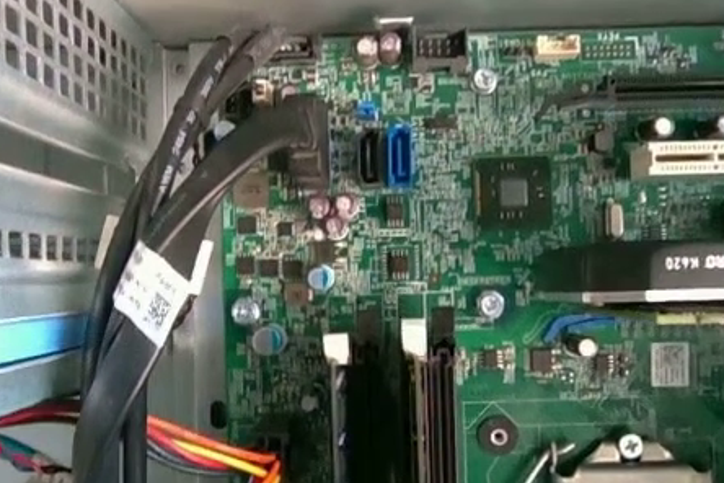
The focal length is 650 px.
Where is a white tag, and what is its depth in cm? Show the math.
Location: (158, 286)
Edge pixels: (134, 322), (167, 264)
Span in pixels = √((167 - 134)² + (322 - 264)²) = 67 px
Physical span ≈ 1.3 cm
Depth = focal length × physical span / span in pixels = 650 × 1.3 / 67 = 12.6 cm
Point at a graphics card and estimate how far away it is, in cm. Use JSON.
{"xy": [723, 270], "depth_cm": 11.9}
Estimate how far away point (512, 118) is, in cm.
18.7
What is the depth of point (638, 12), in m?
0.18
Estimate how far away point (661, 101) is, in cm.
17.9
